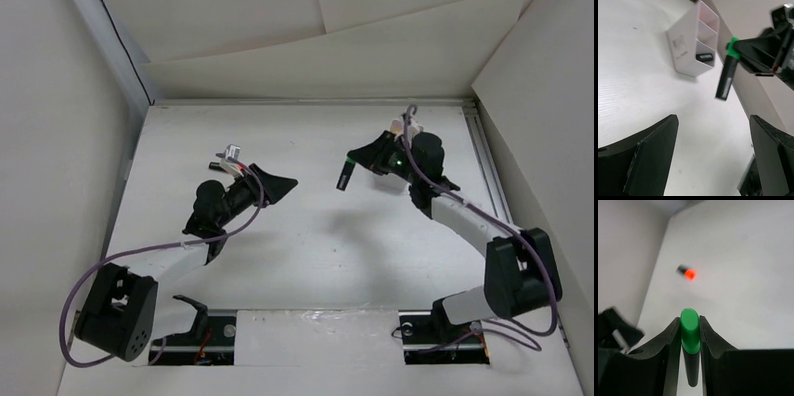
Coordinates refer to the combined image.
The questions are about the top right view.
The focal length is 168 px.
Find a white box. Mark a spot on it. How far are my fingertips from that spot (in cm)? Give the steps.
Where the fingertips would meet: at (713, 117), depth ≈ 14.9 cm
White box: at (694, 42), depth ≈ 42.4 cm
Forward = object depth - fingertip depth = 42.4 - 14.9 = 27.5 cm
Right of the fingertips ≈ -6.0 cm
Down from the fingertips ≈ -16.2 cm
Total distance = sqrt(forward^2 + right^2 + down^2) = sqrt(27.5^2 + (-6.0)^2 + (-16.2)^2) = 32.5 cm
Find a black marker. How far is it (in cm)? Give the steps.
Pixel: (727, 78)
Edges: (719, 99), (732, 57)
Size in the image = sqrt((732 - 719)^2 + (99 - 57)^2) = 44 px
Physical size ≈ 7.3 cm
Depth = focal length * physical size / size in the image = 168 * 7.3 / 44 = 27.9 cm
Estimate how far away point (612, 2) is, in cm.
36.4
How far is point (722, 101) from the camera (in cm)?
61.4
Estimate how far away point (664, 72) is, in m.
0.419
